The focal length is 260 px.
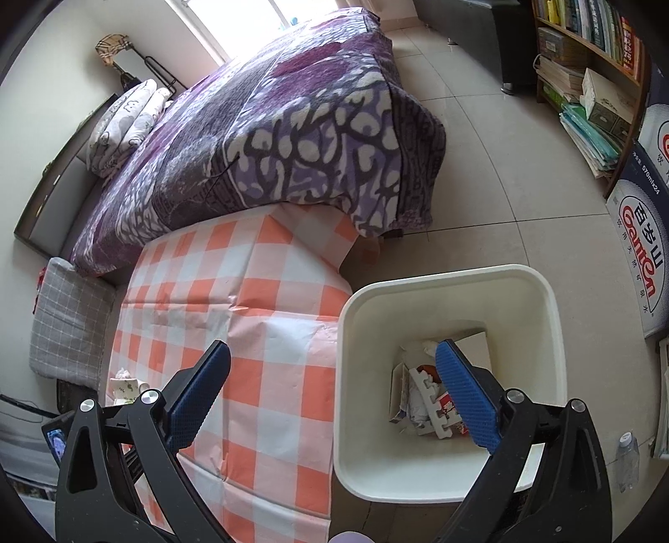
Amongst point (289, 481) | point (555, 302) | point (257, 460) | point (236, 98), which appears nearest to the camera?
point (555, 302)

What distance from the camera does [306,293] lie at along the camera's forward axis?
321mm

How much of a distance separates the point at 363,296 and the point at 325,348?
0.07 meters

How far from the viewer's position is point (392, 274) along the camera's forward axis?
21.88 inches

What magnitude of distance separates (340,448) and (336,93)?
44.4 cm

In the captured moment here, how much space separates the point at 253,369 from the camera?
0.925ft

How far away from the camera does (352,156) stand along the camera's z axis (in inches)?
12.70

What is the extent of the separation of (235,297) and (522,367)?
1.300ft

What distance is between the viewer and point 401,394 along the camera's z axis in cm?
39.2

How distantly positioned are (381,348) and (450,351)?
270 millimetres

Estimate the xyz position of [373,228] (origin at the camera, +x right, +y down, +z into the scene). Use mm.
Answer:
(59, -67, 387)

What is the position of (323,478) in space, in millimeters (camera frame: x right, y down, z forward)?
(-11, 204, 196)

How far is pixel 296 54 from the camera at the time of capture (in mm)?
513

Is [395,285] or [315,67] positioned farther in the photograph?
[315,67]

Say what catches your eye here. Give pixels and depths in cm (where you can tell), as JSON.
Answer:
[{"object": "purple patterned blanket", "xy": [293, 125], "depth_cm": 33.3}, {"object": "plastic bottle", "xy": [627, 455]}, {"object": "bookshelf", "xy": [594, 75]}]

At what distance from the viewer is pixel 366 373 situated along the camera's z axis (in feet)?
1.00

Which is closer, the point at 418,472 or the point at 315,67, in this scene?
the point at 418,472

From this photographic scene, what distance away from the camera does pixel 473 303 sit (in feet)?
0.89
